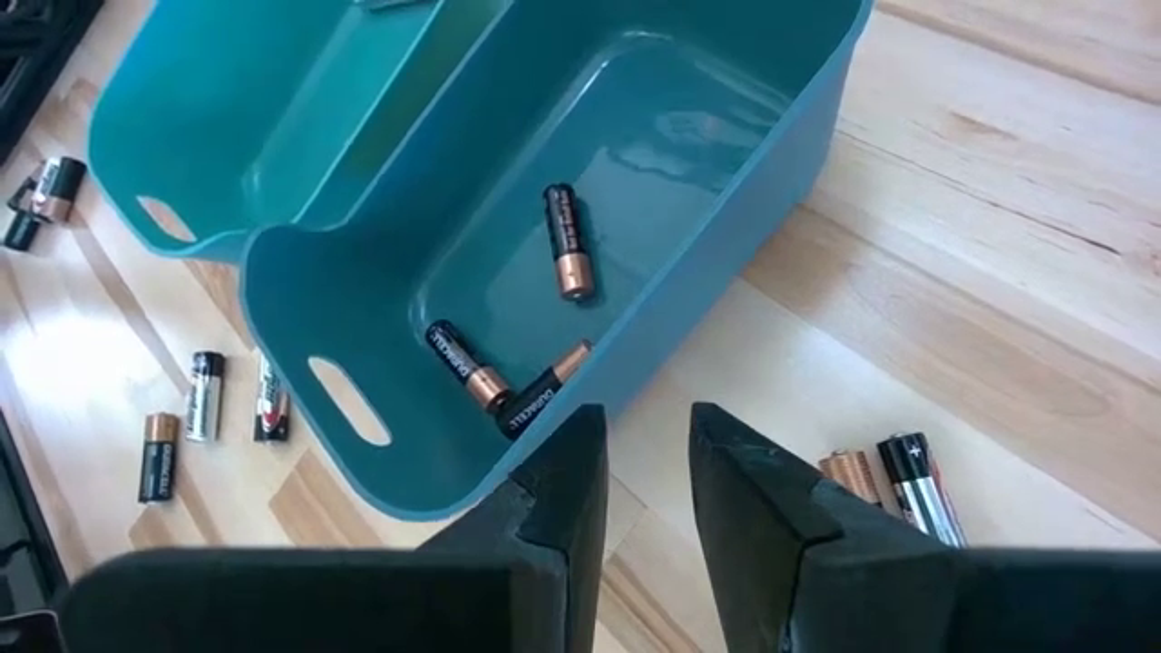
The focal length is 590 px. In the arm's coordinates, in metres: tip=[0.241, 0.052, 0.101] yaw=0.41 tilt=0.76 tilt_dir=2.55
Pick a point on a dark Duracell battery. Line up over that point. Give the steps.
Dark Duracell battery: at (490, 390)
Spot straight below the gripper: (760, 457)
Gap right in the image ≈ -0.100 m
Gap up in the image ≈ 0.027 m
Image right, in the arm's axes = (cos(yaw), sin(yaw)) = (cos(0.41), sin(0.41)) = (0.917, 0.399)
Image up, in the arm's axes = (-sin(yaw), cos(yaw)) = (-0.399, 0.917)
Move = gap right · image right + gap up · image up = -0.100 · (0.917, 0.399) + 0.027 · (-0.399, 0.917) = (-0.102, -0.015) m
New position = tip + move = (0.241, 0.052) + (-0.102, -0.015) = (0.139, 0.037) m
Length of the move = √((-0.102)² + (-0.015)²) = 0.103 m
Already lined up (within 0.02 m)? 0.103 ≥ 0.02, so no
